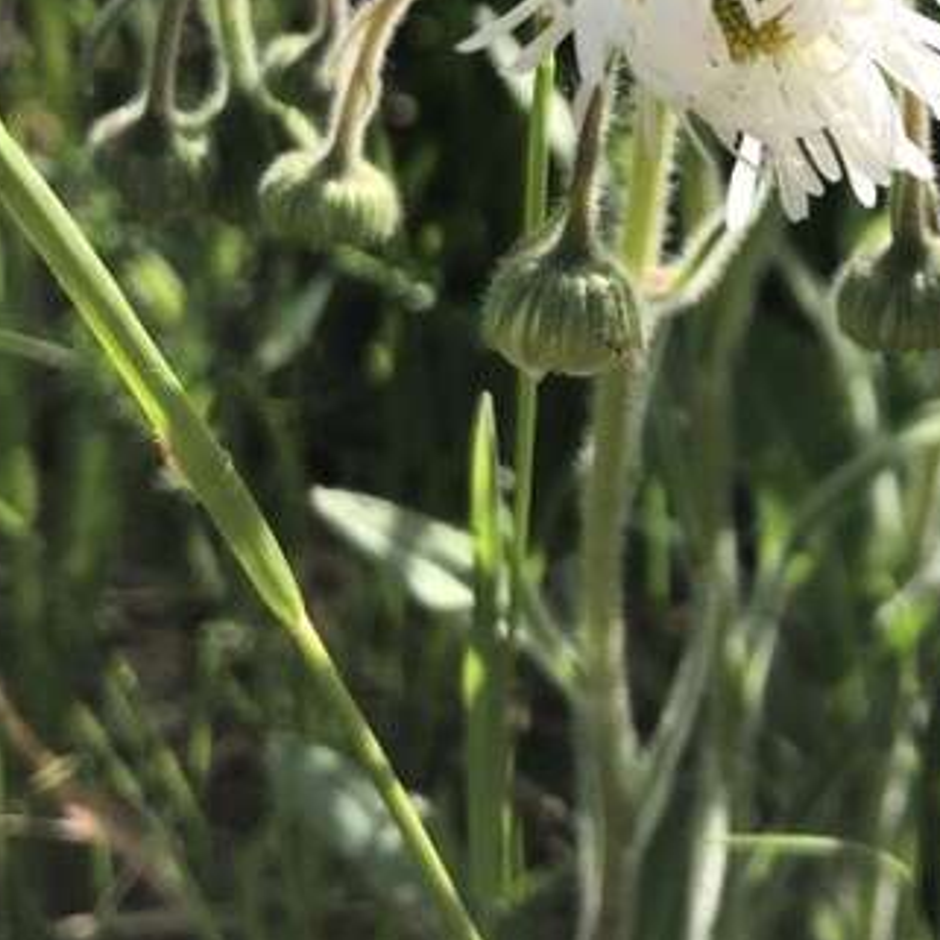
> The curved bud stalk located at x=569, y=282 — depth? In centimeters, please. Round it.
20 centimeters
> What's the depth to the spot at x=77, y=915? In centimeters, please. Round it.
30 centimeters
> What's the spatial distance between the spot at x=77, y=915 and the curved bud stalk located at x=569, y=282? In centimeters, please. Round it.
12 centimeters
